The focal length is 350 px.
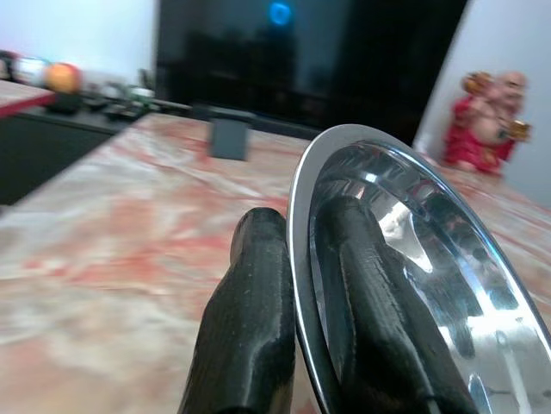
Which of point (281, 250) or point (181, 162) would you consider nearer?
point (281, 250)

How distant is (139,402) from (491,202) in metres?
0.719

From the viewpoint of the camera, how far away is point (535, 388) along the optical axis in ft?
0.466

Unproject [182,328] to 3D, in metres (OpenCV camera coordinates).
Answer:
(-0.068, 0.088, 0.247)

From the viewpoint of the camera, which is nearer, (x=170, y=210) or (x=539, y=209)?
(x=170, y=210)

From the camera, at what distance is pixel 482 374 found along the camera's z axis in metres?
0.154

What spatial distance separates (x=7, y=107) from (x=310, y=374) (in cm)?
78.6

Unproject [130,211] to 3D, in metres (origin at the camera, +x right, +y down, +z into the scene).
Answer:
(-0.160, 0.008, 0.376)

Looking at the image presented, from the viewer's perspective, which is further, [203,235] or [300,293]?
[203,235]

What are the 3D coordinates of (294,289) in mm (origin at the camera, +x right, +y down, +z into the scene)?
(3, 16, 66)

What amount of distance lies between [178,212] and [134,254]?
0.299 feet

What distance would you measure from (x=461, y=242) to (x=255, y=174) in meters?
0.406

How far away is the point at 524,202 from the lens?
743mm

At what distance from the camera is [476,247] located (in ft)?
0.564

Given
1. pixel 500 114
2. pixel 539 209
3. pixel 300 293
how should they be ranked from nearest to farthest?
1. pixel 300 293
2. pixel 539 209
3. pixel 500 114

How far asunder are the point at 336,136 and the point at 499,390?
13.2cm

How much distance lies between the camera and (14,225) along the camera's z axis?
12.45 inches

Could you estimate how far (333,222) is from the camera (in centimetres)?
8.7

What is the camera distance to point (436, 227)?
17.7 cm

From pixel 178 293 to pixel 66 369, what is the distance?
91 millimetres

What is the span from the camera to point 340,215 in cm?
8.8

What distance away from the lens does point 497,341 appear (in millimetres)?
160

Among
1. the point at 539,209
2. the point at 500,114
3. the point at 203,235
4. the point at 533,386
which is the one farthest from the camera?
the point at 500,114
